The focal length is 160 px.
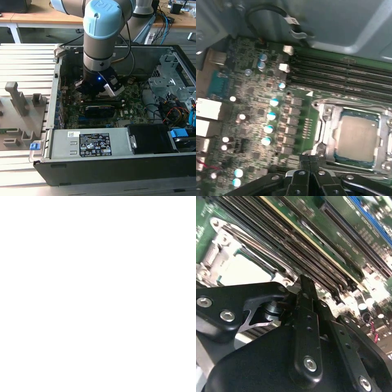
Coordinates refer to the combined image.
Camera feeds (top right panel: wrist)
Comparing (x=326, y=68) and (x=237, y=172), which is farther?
(x=326, y=68)

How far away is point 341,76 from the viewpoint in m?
0.183

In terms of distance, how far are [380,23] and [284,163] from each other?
0.525 ft

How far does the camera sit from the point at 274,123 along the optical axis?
0.588ft

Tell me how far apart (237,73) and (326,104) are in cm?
10.7

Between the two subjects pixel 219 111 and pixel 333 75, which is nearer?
pixel 219 111

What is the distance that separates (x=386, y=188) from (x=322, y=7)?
0.451ft

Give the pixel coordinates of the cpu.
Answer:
[358, 139]

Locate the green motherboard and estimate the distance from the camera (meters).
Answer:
(250, 106), 0.183 meters

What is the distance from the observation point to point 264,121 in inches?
7.09

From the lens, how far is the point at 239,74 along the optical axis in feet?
0.622

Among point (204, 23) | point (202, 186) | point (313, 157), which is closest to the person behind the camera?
point (204, 23)

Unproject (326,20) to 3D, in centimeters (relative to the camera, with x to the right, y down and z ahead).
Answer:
(3.0, -7.0, 14.5)

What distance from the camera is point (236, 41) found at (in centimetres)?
19.6

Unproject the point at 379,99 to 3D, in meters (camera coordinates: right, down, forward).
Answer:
(0.096, 0.001, 0.178)

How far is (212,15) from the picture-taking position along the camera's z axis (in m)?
0.121

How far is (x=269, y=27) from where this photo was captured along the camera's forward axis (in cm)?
16.7

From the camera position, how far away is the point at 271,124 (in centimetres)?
17.9
